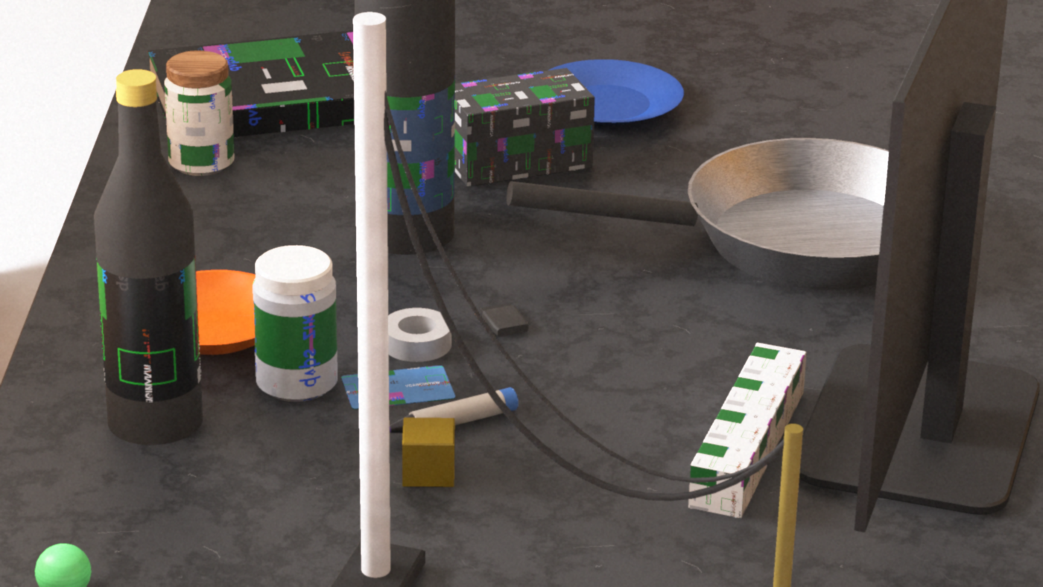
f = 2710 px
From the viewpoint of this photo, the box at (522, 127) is 255 cm away.
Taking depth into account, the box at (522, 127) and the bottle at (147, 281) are 57 cm apart.
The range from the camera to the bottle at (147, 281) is 207 cm.
